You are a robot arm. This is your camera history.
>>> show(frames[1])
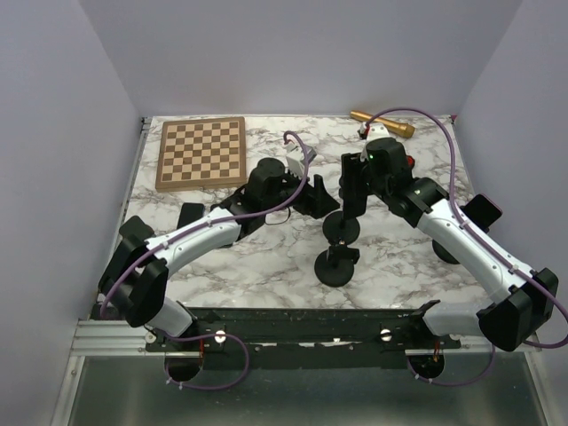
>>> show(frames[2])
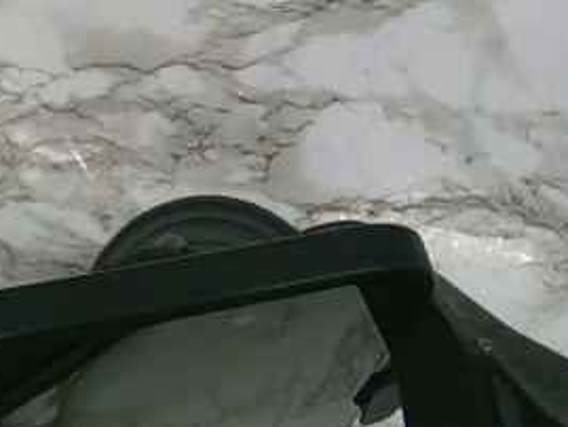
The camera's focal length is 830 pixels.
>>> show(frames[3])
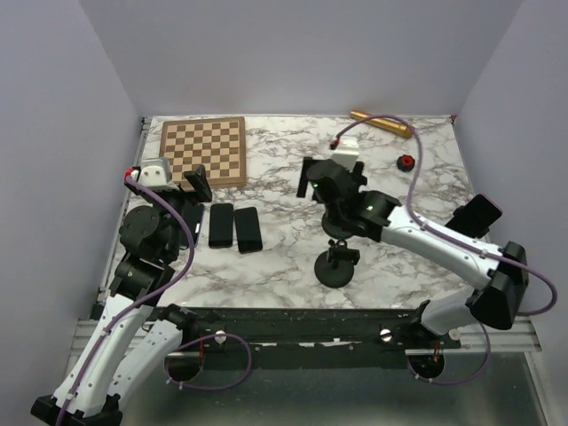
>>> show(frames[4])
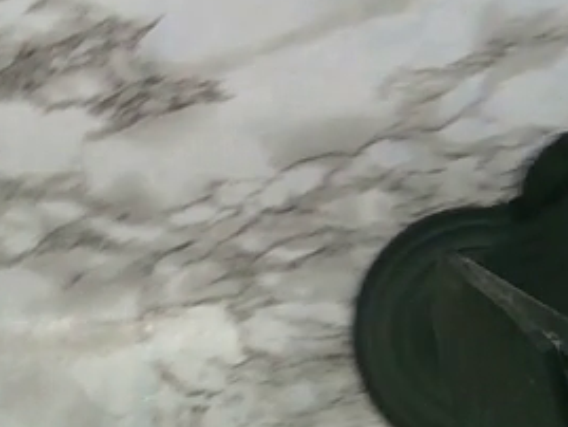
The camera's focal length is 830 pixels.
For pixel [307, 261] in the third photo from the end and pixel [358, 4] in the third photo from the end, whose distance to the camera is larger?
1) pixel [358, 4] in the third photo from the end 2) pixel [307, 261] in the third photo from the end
1)
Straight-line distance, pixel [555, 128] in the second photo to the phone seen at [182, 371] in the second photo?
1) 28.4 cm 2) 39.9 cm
1)
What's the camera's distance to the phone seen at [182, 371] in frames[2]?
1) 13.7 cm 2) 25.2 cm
1)
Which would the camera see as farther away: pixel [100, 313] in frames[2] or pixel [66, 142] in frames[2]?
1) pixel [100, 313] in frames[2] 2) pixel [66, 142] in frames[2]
2)
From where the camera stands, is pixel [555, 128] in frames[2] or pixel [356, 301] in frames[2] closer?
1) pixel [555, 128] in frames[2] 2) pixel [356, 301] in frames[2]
2)
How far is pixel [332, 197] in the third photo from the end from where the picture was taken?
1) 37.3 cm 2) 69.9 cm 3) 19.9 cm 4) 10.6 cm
1)
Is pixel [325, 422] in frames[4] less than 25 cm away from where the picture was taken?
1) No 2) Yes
1)
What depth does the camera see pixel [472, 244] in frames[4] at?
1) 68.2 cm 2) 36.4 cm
2)
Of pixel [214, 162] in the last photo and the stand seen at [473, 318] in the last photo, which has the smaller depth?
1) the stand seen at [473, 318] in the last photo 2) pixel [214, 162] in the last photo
1)
